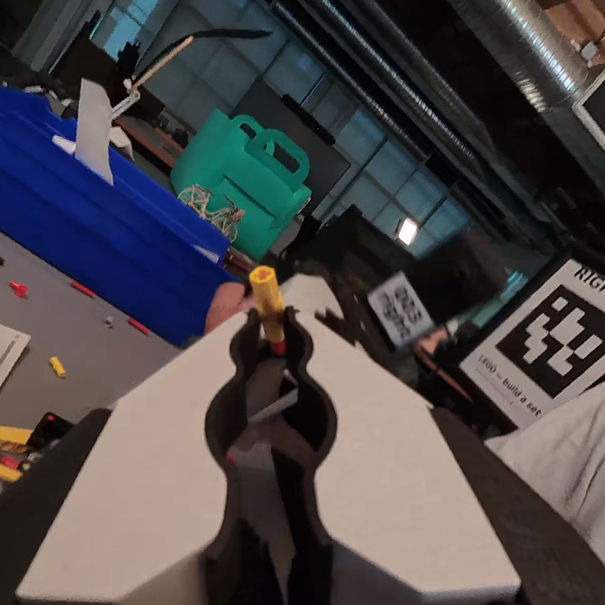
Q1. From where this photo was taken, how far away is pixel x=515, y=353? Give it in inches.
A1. 35.1 inches

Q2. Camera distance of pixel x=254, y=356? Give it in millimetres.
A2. 127 millimetres

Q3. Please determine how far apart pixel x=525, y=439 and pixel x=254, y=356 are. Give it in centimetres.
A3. 46.4 centimetres

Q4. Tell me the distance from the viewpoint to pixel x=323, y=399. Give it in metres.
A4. 0.099 metres

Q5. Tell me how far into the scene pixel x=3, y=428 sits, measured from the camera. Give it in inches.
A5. 10.1 inches

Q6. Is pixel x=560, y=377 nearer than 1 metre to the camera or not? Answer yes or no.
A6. Yes

